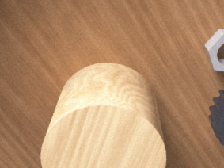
Q1. Is the cylinder located at (104, 138) less than 70 mm away from where the picture was taken? Return a boolean.
A1. False

Q2. At what distance from the camera does the spot at pixel (131, 34) appear?
A2. 197 mm.

Q3. Distance from camera to the spot at pixel (54, 94): does it exceed 500 mm? Return a boolean.
A3. False

Q4. I want to know how far the cylinder located at (104, 138) is from the spot at pixel (22, 138).
A4. 79 mm.

